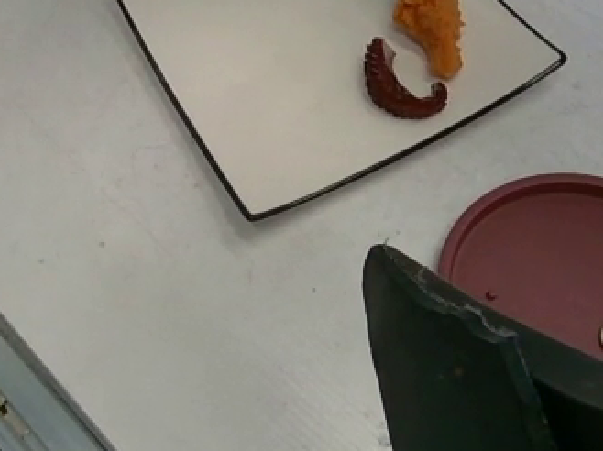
The separation between the fingertips and the square plate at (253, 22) measures 351mm.
To line the gripper up with the red disc lid at (589, 261), it needs to move 212mm right.
The fingertips would come level with the red disc lid at (589, 261) after a forward move of 128mm.
